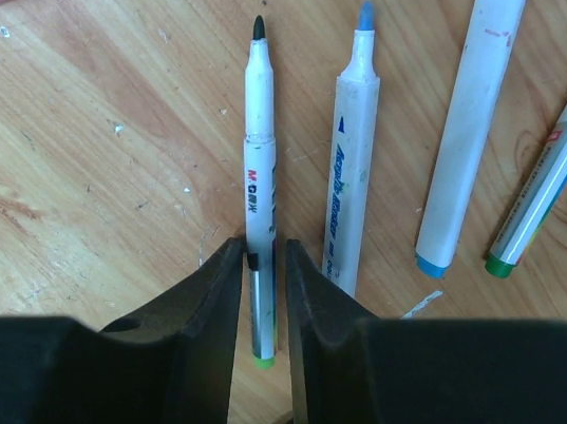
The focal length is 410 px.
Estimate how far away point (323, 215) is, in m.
0.146
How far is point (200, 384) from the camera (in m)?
0.086
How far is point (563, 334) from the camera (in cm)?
3.3
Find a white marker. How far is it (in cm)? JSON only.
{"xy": [498, 3], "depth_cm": 10.8}
